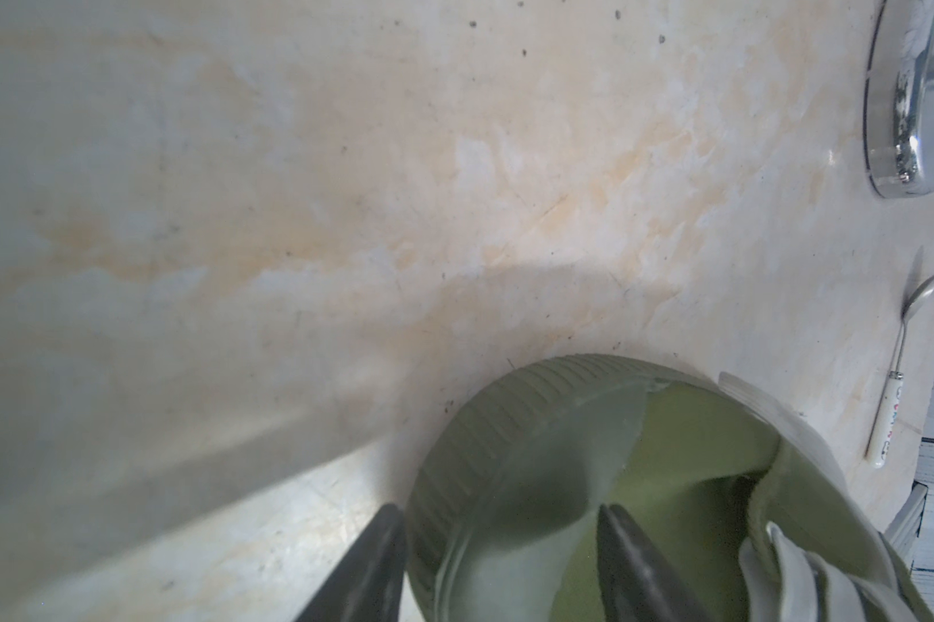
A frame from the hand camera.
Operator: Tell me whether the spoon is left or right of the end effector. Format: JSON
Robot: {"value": "right"}
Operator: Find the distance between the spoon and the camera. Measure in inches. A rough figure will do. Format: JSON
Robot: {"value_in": 14}
